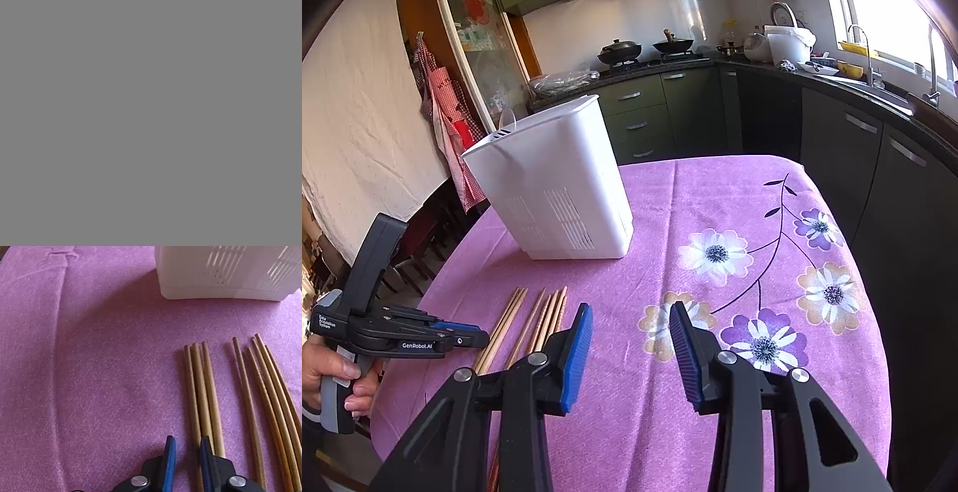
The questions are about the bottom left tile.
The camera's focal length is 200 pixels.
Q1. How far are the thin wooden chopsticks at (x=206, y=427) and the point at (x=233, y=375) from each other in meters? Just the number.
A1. 0.045

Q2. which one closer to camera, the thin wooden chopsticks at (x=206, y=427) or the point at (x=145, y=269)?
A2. thin wooden chopsticks at (x=206, y=427)

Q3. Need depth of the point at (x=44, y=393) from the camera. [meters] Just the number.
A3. 0.138

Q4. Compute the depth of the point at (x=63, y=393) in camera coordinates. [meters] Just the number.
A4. 0.138

